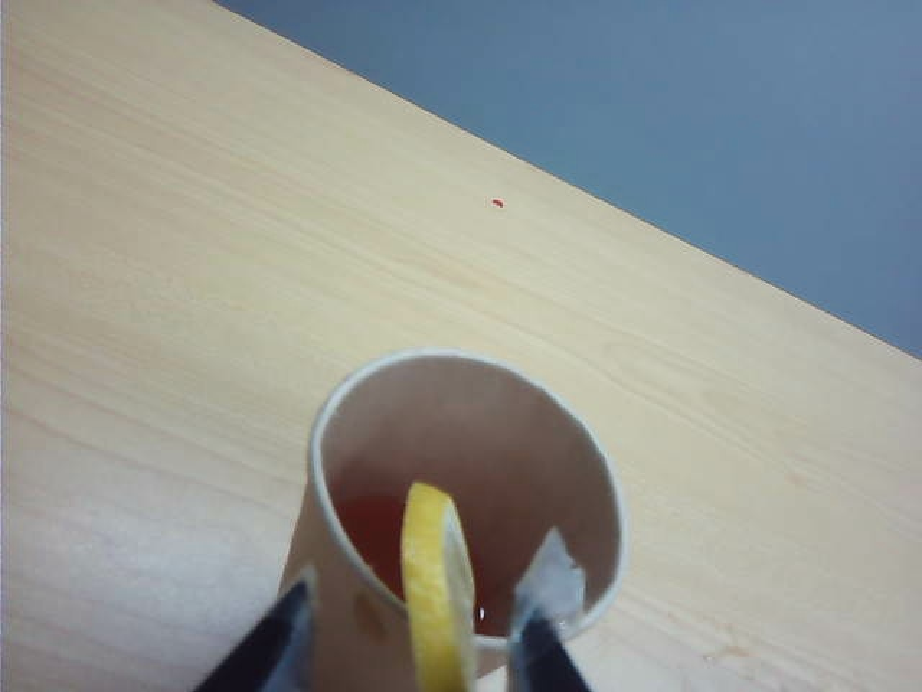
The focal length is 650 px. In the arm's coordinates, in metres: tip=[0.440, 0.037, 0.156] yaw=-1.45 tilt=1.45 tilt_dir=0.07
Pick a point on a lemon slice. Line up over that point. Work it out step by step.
Lemon slice: pixel (434, 548)
Spot straight below the gripper: (409, 610)
Offset right in the image ≈ 0.001 m
Offset up in the image ≈ 0.008 m
Image right, in the arm's axes = (cos(yaw), sin(yaw)) = (cos(-1.45), sin(-1.45)) = (0.121, -0.993)
Image up, in the arm's axes = (-sin(yaw), cos(yaw)) = (0.993, 0.121)
Move = offset right · image right + offset up · image up = 0.001 · (0.121, -0.993) + 0.008 · (0.993, 0.121) = (0.008, 0.000) m
Goal = tip + move = (0.440, 0.037) + (0.008, 0.000) = (0.448, 0.037) m
Distance to move = √(0.008² + 0.000²) = 0.008 m
Lined up before the move (within 0.02 m)? 0.008 < 0.02, so yes
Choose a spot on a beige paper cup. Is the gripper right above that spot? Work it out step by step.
Beige paper cup: pixel (455, 421)
Spot straight below the gripper: (409, 610)
Offset right in the image ≈ 0.016 m
Offset up in the image ≈ 0.078 m
Image right, in the arm's axes = (cos(yaw), sin(yaw)) = (cos(-1.45), sin(-1.45)) = (0.121, -0.993)
Image up, in the arm's axes = (-sin(yaw), cos(yaw)) = (0.993, 0.121)
Move = offset right · image right + offset up · image up = 0.016 · (0.121, -0.993) + 0.078 · (0.993, 0.121) = (0.079, -0.006) m
Goal = tip + move = (0.440, 0.037) + (0.079, -0.006) = (0.519, 0.031) m
Distance to move = √(0.079² + (-0.006)²) = 0.079 m
Lined up (within 0.02 m)? 0.079 ≥ 0.02, so no
